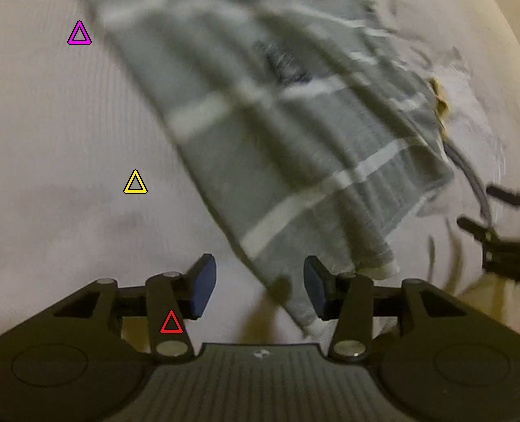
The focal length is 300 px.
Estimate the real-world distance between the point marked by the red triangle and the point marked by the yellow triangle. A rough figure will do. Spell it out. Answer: ten centimetres
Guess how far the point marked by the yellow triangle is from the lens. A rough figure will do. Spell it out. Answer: fifteen centimetres
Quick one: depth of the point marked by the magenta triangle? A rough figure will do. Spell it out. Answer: thirteen centimetres
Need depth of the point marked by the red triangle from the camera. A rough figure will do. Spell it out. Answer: seven centimetres
